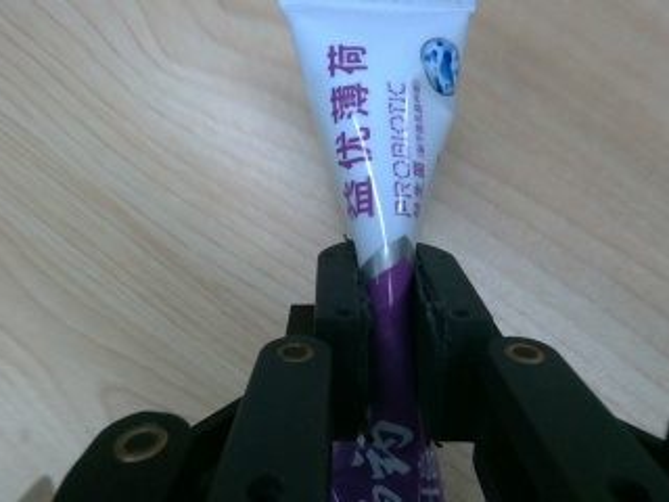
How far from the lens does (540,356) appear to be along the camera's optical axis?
2.70 inches

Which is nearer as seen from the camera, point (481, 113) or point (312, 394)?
point (312, 394)

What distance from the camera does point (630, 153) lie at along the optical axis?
0.135 meters

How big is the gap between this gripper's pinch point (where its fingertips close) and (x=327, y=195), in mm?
39

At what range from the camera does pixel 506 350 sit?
0.230 feet

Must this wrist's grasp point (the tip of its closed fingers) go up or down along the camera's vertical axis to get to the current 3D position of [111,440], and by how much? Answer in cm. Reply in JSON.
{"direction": "down", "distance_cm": 1.7}

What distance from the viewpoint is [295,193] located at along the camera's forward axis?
0.141 meters

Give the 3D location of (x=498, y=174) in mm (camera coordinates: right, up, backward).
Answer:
(50, 23, -137)

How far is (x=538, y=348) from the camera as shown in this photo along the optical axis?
7.0 cm

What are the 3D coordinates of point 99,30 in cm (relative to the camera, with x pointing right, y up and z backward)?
(-8.0, 7.5, -15.5)

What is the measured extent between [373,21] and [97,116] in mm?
105

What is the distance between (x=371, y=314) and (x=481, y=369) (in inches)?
1.00

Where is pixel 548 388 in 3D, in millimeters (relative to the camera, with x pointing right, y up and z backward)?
(29, -19, -61)

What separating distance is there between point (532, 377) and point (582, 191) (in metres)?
0.092

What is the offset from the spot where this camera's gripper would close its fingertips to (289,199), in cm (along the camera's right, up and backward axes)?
(-2.4, 2.2, -2.8)

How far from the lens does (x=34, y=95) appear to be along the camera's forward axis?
0.153 m

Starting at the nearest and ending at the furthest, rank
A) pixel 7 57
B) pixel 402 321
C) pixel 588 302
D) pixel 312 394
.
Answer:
pixel 312 394, pixel 402 321, pixel 588 302, pixel 7 57

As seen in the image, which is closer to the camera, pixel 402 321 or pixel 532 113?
pixel 402 321

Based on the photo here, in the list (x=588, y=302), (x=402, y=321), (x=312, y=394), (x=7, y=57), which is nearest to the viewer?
(x=312, y=394)

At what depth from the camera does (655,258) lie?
13.0 centimetres

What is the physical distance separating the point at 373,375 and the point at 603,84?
4.64 inches

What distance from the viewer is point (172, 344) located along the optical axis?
13.6cm

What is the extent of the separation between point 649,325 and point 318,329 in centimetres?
10.6

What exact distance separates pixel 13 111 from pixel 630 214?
199 mm

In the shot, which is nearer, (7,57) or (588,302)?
(588,302)

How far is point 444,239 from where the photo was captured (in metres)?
0.135

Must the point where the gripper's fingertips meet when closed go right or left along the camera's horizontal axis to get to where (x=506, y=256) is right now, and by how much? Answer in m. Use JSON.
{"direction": "right", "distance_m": 0.040}
